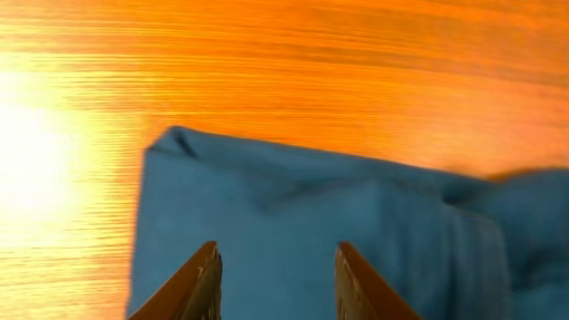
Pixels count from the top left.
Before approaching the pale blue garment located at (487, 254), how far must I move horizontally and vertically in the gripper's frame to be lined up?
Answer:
134 mm right / 101 mm down
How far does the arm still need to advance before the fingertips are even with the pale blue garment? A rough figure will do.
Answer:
102 mm
